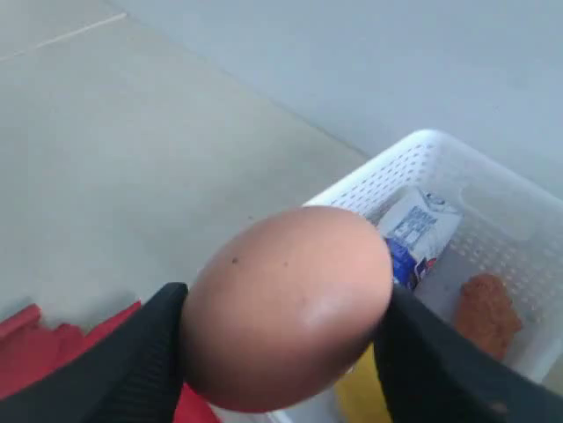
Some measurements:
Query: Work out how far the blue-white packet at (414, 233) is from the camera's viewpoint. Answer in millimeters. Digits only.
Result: 298
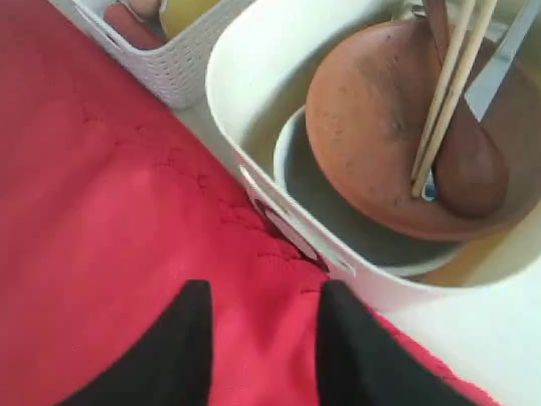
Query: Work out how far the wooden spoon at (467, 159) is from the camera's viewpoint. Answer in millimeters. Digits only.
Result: 274
